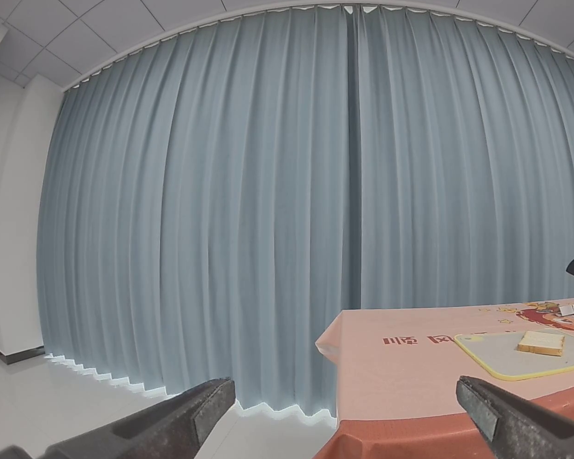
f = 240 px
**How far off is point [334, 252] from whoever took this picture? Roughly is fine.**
1213mm

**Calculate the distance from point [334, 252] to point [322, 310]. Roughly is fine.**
313mm

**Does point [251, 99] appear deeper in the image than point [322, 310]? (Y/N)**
Y

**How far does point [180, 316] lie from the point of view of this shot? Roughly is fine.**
1386mm

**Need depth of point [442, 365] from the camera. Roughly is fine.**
258mm

